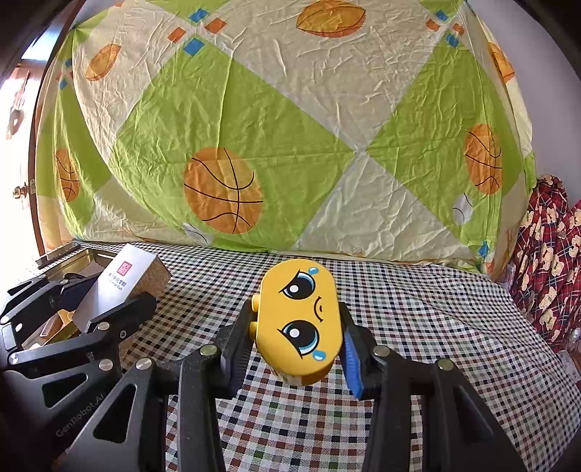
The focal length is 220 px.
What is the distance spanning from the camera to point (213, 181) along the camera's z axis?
364 mm

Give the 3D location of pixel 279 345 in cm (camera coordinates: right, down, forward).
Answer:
(-0.6, 4.0, 8.7)

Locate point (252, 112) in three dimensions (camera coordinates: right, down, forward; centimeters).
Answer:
(-6.9, -23.2, 32.1)

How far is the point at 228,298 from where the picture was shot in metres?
0.295

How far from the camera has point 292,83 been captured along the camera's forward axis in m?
0.301

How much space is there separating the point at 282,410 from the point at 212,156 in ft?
1.244

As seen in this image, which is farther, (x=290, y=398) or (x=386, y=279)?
(x=386, y=279)

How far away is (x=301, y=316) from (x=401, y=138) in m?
0.374

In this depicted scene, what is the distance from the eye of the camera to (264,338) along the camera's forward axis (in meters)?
0.090

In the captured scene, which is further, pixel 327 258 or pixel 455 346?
pixel 327 258

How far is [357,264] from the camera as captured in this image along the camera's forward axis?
40.7 centimetres

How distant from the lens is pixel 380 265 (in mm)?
400

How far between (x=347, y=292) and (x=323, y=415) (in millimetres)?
201

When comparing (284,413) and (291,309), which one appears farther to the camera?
(284,413)

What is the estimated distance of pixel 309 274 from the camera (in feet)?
0.369

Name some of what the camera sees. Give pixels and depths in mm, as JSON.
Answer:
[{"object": "checked tablecloth", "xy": [417, 327], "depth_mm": 247}, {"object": "creased green-and-cream sheet", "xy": [290, 127], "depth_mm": 330}]

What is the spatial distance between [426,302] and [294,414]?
255mm

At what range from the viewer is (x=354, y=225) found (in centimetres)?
38.8
